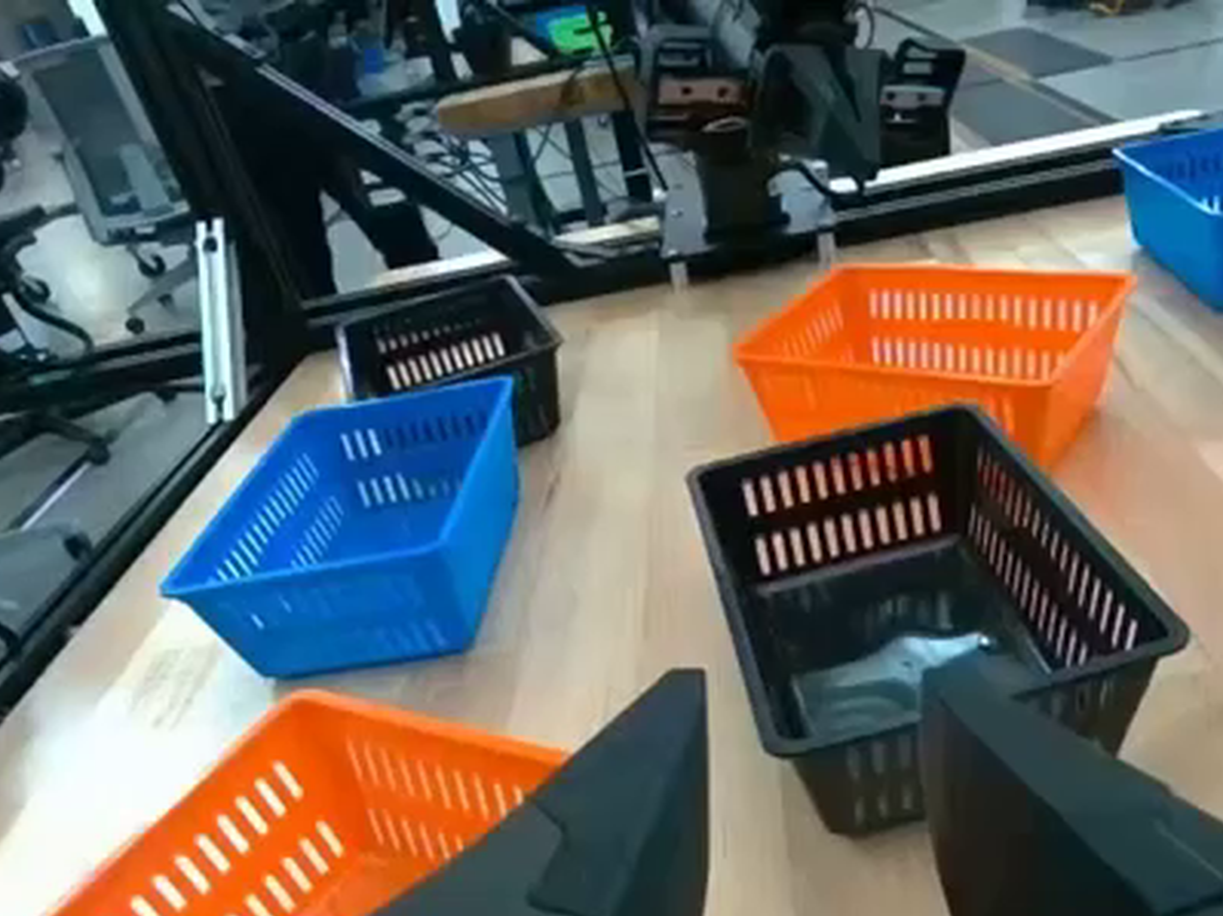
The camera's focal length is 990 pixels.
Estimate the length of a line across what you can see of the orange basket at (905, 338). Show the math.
Actual span ≈ 16.7 cm
Edge pixels: (736, 354), (1104, 371)
Apparent span = √((1104 − 736)² + (371 − 354)²) = 368 px
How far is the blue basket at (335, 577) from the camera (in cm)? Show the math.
Actual span ≈ 14.1 cm
Edge pixels: (177, 564), (513, 508)
Apparent span = √((513 − 177)² + (564 − 508)²) = 341 px
Depth = focal length × actual span ÷ apparent span = 990 × 14.1 ÷ 341 = 40.9 cm
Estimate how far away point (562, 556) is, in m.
0.443
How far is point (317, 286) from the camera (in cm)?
89.3
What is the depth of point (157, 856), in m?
0.275
